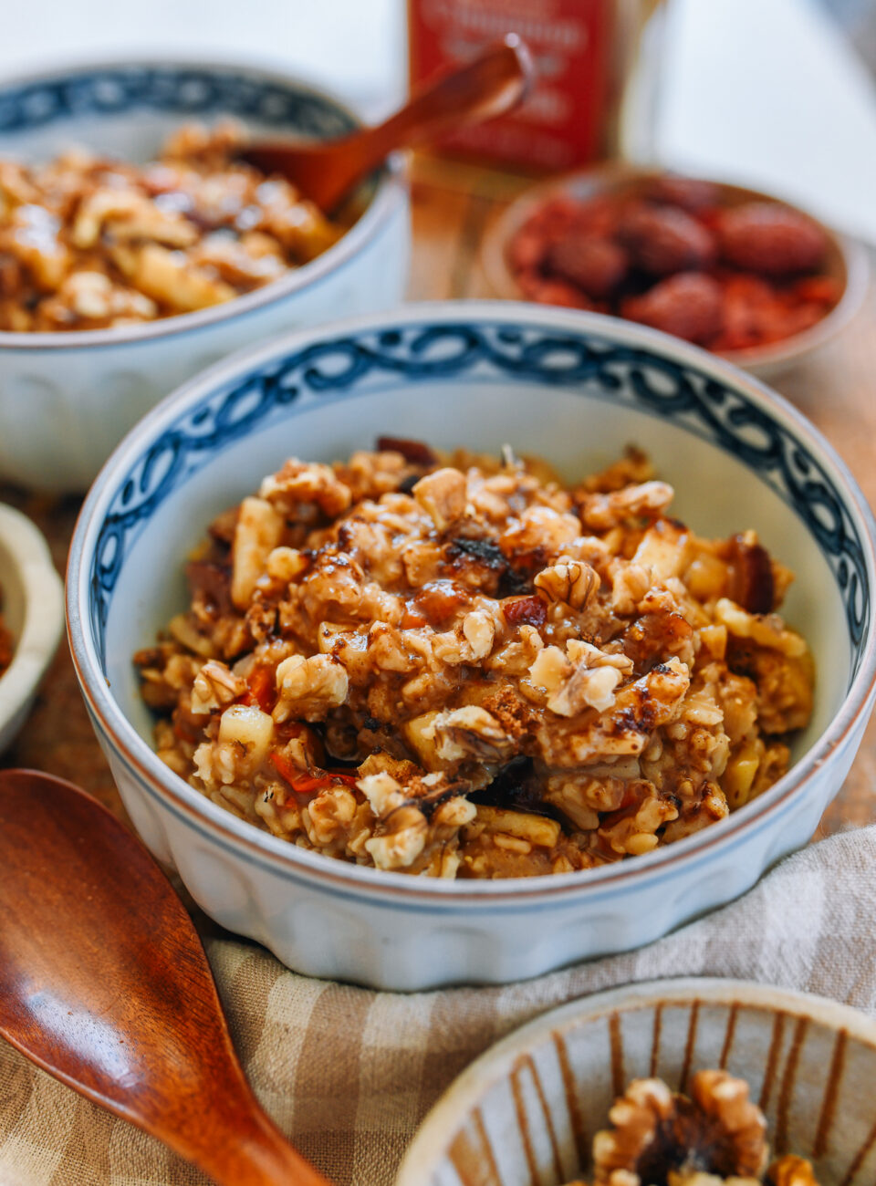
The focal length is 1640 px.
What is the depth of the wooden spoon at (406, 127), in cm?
36.2
